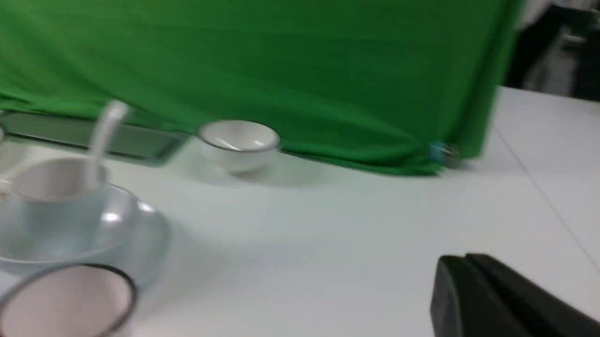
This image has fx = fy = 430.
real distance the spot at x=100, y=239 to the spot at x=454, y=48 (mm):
511
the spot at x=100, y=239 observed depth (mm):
390
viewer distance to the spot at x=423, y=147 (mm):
677
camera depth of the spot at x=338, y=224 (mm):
521
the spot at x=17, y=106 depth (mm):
683
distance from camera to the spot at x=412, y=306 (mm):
408
